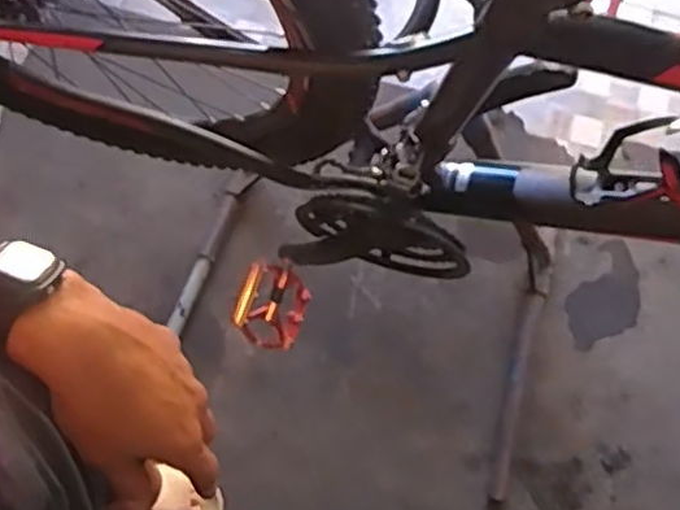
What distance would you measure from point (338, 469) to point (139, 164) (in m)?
0.751

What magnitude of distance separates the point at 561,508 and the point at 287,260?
0.966 metres

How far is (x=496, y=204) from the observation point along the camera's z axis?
760 mm

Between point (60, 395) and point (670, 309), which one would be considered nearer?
point (60, 395)

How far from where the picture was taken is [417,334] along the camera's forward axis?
5.207ft

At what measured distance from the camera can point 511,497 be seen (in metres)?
1.576

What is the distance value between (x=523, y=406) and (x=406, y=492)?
297mm

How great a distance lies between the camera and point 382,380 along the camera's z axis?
62.07 inches

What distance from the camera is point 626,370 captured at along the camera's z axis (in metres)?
1.687

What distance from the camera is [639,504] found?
1.619 meters

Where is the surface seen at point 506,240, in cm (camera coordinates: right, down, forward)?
(36.1, -3.1, 173.2)

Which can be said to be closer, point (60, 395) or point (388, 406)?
point (60, 395)

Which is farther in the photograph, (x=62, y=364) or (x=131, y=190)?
(x=131, y=190)

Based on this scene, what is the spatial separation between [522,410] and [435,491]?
0.243m

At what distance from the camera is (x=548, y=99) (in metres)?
1.916

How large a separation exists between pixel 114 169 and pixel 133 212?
0.321 feet

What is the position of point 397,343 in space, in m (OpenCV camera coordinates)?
(0.115, 0.178, 1.585)

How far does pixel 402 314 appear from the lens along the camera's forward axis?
158.8 centimetres

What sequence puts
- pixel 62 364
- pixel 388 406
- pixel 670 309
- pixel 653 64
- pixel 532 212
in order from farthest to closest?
pixel 670 309, pixel 388 406, pixel 532 212, pixel 653 64, pixel 62 364

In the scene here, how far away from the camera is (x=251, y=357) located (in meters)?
1.569

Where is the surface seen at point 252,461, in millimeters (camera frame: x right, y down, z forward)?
(-172, 405, 1526)

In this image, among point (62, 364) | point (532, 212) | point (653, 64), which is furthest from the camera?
point (532, 212)

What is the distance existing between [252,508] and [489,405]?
513mm
